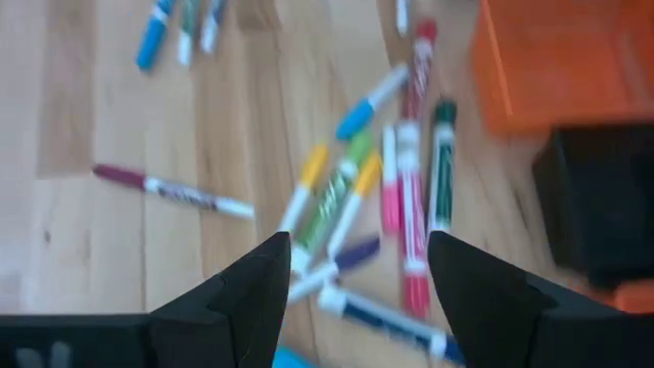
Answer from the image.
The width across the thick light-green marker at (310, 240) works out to 0.8 inches.
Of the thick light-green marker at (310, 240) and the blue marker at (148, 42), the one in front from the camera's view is the thick light-green marker.
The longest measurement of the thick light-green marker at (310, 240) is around 4.8 inches.
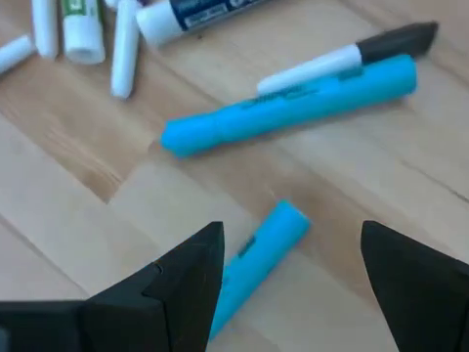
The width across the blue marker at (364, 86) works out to 0.7 inches.
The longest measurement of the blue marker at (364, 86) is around 4.7 inches.
